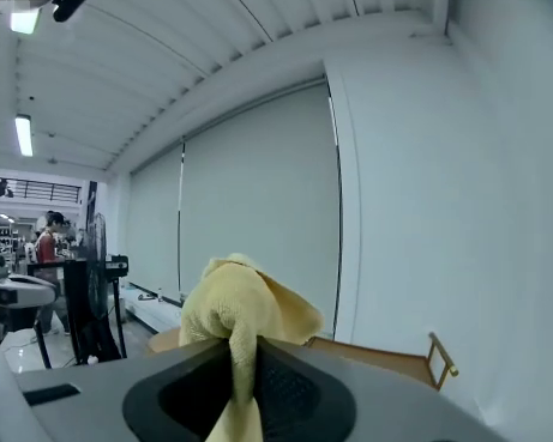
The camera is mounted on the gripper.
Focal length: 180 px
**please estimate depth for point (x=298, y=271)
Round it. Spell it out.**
four feet

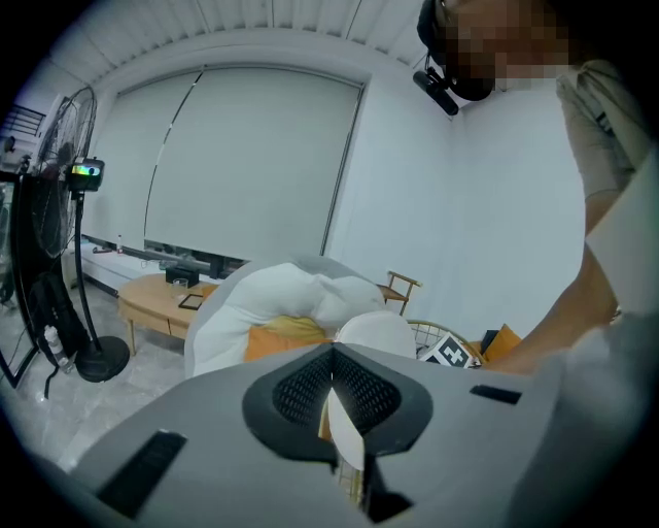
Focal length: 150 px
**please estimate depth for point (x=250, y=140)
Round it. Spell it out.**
three feet

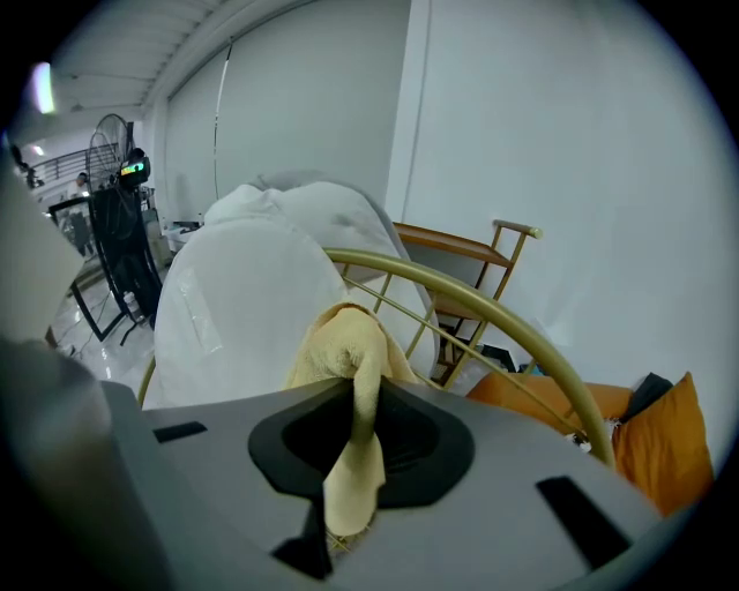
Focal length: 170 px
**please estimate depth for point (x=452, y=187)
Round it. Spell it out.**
two feet

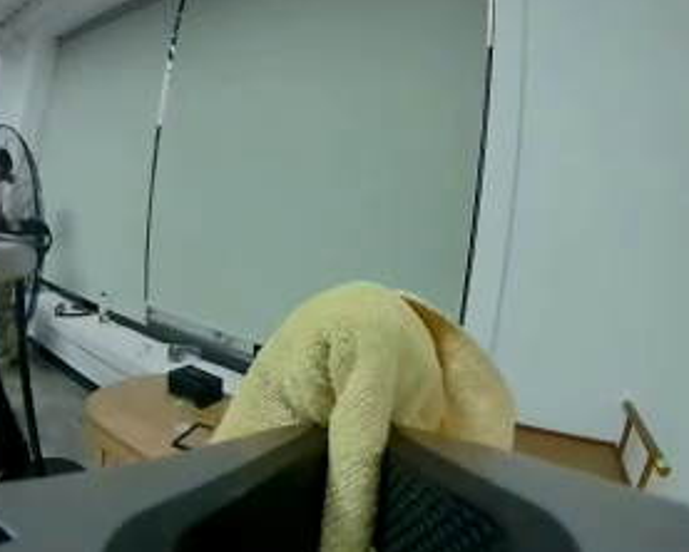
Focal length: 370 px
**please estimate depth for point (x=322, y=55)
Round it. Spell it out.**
five feet

